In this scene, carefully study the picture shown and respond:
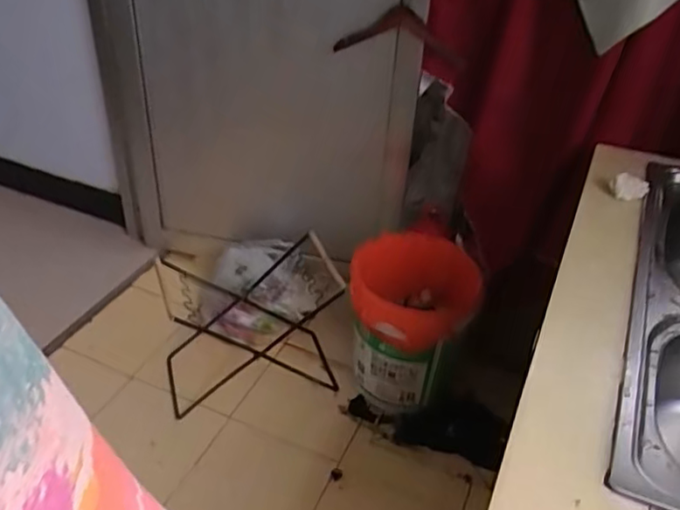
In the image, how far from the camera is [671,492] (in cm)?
59.9

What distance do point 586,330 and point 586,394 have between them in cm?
11.7

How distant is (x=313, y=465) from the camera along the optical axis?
148.5cm

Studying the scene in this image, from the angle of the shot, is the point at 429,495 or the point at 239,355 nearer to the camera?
the point at 429,495

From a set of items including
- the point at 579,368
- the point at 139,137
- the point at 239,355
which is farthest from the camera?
the point at 139,137

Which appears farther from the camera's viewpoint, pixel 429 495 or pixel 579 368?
pixel 429 495

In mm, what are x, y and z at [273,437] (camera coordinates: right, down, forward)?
(-159, 436, 1532)

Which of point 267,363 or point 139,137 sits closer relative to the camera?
point 267,363

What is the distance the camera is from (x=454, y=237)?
1.576 metres

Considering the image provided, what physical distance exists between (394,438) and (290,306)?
1.406ft

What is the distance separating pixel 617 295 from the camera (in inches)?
32.93

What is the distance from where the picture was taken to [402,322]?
139.2 cm

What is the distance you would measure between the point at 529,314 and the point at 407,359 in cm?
30.1

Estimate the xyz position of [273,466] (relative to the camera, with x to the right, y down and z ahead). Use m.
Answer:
(-0.154, 0.488, 1.483)

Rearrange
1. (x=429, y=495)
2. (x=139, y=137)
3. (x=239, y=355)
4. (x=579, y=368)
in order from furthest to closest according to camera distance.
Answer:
(x=139, y=137), (x=239, y=355), (x=429, y=495), (x=579, y=368)

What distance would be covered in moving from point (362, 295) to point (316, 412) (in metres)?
0.322

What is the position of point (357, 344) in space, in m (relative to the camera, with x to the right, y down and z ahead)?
(0.044, 0.219, 1.575)

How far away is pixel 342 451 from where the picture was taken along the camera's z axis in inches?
59.72

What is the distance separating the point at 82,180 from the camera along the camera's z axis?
6.628ft

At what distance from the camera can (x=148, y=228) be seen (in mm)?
1961

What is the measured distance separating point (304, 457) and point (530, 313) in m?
0.623

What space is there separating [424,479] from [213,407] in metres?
0.536

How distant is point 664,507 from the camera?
1.920ft
